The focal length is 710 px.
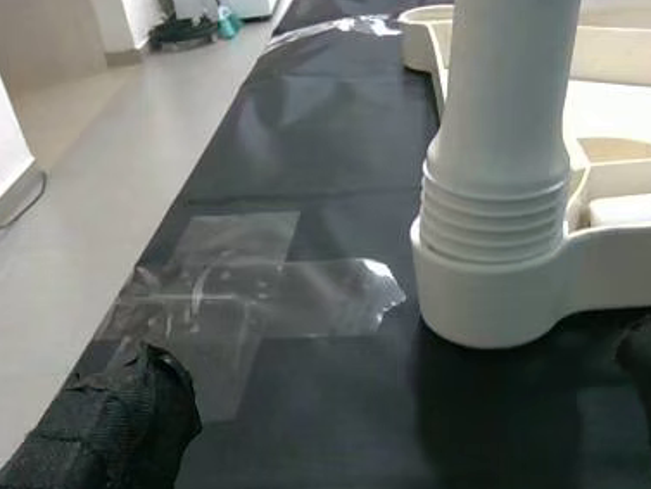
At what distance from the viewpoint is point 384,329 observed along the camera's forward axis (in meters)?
0.26

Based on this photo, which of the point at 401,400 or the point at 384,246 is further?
the point at 384,246

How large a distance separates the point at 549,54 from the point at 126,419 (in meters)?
0.17

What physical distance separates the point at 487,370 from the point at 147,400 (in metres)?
0.17

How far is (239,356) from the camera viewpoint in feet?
0.83

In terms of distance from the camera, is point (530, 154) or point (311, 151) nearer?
point (530, 154)

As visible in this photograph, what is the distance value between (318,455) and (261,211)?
17.2 centimetres

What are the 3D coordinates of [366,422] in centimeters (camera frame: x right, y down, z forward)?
(1.3, 5.6, 21.6)

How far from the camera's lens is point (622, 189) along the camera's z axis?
0.25 meters

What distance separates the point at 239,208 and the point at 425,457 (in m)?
0.20

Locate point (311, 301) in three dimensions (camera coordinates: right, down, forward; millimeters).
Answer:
(-6, 23, 280)

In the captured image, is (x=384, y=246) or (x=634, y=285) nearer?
(x=634, y=285)

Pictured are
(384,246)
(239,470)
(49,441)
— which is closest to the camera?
(49,441)

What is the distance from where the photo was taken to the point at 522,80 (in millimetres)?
203

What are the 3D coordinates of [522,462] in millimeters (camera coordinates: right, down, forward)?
(56, 62, 193)

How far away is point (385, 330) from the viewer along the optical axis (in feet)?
0.84

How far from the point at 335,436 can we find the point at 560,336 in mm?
88

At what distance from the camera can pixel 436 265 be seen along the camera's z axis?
9.11 inches

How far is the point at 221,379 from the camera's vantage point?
0.24 metres

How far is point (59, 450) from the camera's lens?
71mm

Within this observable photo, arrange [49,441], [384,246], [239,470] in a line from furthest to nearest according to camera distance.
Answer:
[384,246] → [239,470] → [49,441]

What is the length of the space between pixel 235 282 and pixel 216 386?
0.216 ft

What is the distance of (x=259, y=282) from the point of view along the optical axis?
29.6 centimetres
